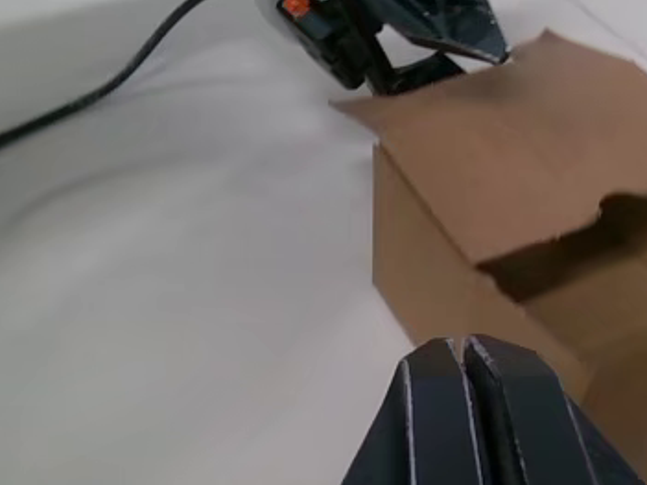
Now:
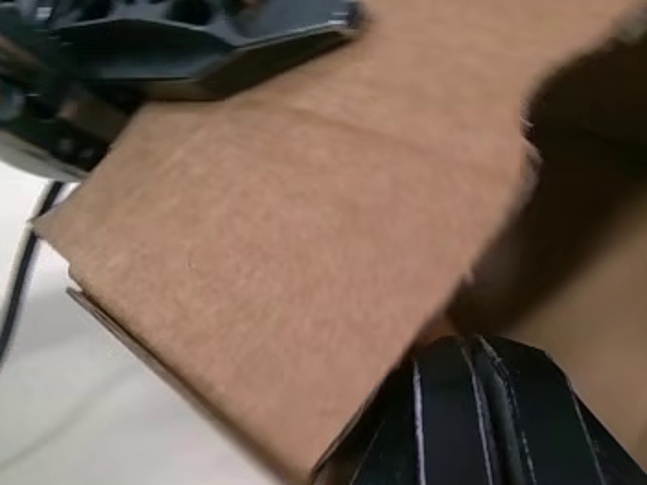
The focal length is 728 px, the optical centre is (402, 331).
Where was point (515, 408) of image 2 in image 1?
on the gripper
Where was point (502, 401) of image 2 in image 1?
on the gripper
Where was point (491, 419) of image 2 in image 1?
on the gripper
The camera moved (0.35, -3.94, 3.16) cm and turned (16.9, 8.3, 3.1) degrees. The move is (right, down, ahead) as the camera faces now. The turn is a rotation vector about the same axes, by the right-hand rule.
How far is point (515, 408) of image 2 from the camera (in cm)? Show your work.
Same point in image 1: it moves with the camera, so can't triangulate
Depth by eye ≈ 7.2 cm
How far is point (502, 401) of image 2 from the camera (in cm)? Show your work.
Same point in image 1: it moves with the camera, so can't triangulate
Depth by eye ≈ 7.5 cm
